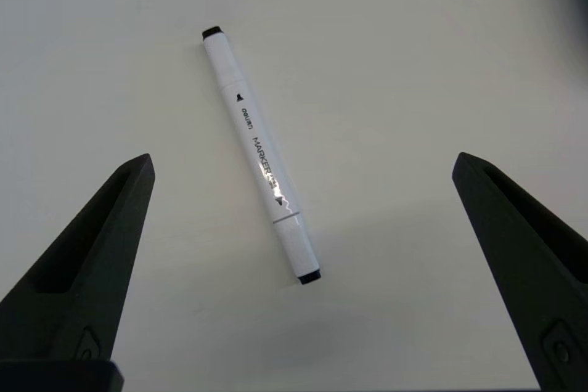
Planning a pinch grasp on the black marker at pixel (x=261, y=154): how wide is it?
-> 0.7 inches.
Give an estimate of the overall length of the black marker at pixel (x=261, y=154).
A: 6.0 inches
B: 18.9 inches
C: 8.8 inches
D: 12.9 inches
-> A: 6.0 inches
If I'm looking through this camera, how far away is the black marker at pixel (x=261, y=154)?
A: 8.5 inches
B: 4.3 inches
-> A: 8.5 inches
